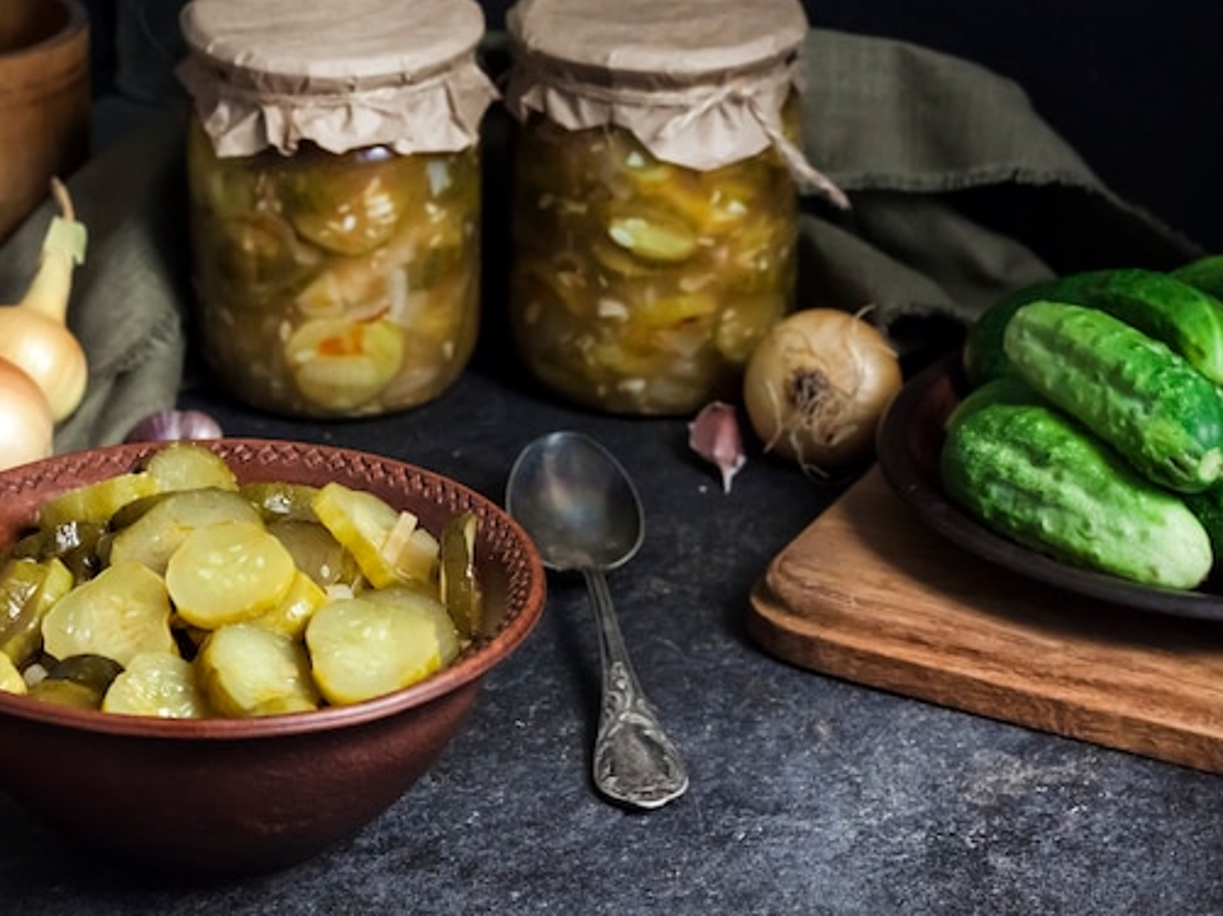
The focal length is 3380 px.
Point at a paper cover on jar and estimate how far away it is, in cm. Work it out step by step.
Pixel: (662, 59)
Edge pixels: (508, 28), (799, 89)
Span in the image = sqrt((799 - 508)^2 + (89 - 28)^2) = 297 px
True span ≈ 9.1 cm
Distance = focal length * true span / span in the image = 3380 * 9.1 / 297 = 103.6 cm
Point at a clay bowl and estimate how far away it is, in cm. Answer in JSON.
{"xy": [206, 758], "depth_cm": 79.6}
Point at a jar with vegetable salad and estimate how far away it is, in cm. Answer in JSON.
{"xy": [335, 184], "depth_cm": 103.1}
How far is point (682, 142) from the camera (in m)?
1.032
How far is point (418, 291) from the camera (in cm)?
105.9
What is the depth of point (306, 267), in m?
1.044
